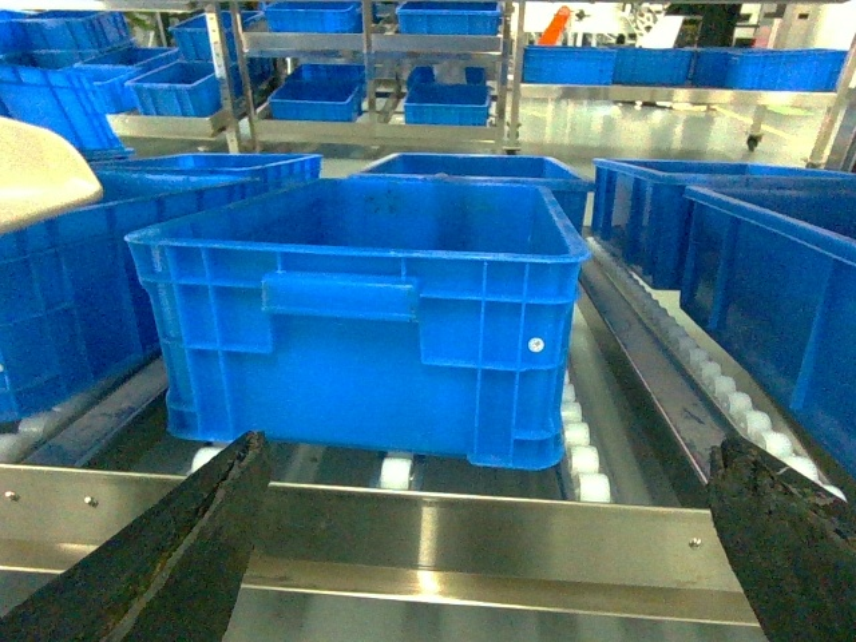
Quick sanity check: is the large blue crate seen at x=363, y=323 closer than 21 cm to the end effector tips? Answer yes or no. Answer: No
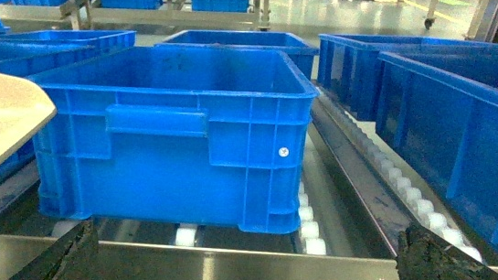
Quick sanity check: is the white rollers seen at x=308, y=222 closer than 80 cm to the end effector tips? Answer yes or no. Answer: Yes
